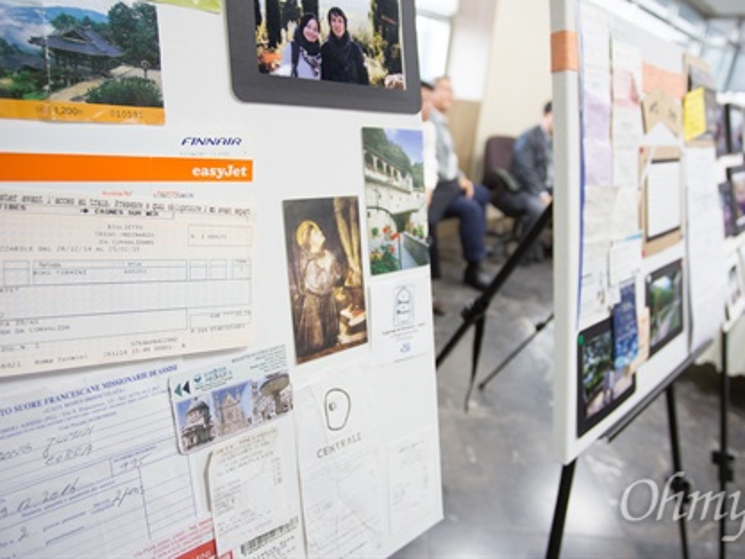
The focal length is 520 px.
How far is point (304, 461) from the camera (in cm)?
82.0
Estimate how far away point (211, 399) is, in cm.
72.2
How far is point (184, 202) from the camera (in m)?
0.68
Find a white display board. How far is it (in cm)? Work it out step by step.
Position in the image: (617, 218)
Edges: (613, 425), (617, 18)
Size in the image = sqrt((617 - 613)^2 + (425 - 18)^2) = 407 px
Actual size ≈ 76.4 cm
Depth = focal length * actual size / size in the image = 520 * 76.4 / 407 = 97.6 cm
